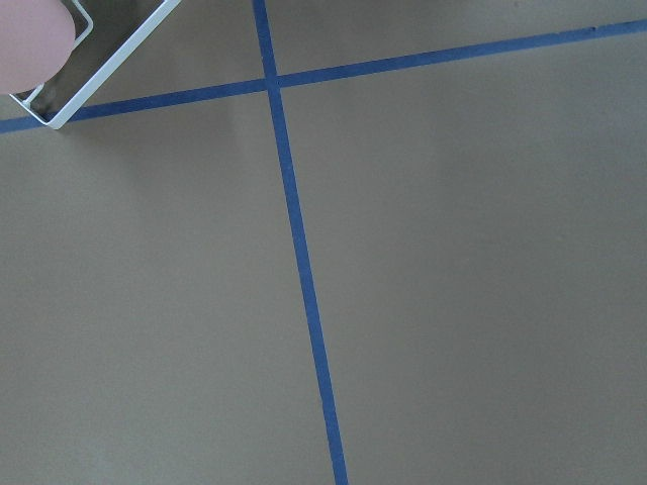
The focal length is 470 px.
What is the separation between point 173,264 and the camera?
365mm

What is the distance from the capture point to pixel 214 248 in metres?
0.366

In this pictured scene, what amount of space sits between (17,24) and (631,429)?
0.521m

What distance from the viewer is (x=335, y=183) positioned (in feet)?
1.219

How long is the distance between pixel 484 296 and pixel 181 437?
10.33 inches

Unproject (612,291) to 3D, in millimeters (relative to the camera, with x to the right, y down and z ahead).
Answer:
(234, 38, 381)

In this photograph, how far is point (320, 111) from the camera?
1.218 ft

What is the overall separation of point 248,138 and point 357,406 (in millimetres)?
227

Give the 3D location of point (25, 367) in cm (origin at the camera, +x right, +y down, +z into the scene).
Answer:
(-22.8, 9.4, 35.9)

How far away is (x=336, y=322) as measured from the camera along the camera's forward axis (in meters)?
0.371

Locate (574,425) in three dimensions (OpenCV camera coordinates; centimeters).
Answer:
(20.2, 14.6, 37.9)

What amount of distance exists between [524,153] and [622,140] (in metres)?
0.083

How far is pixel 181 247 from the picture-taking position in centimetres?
36.5

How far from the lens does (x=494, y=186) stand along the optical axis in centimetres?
37.7

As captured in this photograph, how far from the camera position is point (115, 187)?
14.29 inches

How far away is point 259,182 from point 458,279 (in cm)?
17.6

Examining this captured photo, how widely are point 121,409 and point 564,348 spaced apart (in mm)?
353

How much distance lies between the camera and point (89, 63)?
0.360 meters
